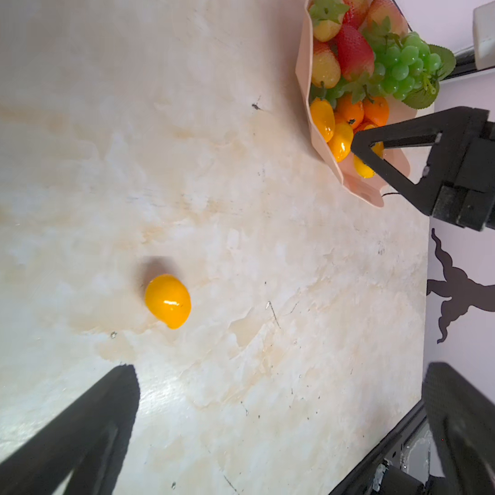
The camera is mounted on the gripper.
The TCP must translate sideways to align with the slim red strawberry at pixel (353, 49), by 0.08 m right.
The TCP must translate sideways to align with the yellow-orange tomato at pixel (320, 107), by 0.04 m right.
In the gripper frame, the vertical correction needed to align with the slim red strawberry at pixel (353, 49) is 0.09 m up.
In the gripper's forward direction, the gap from the tips to the slim red strawberry at pixel (353, 49) measures 0.28 m.
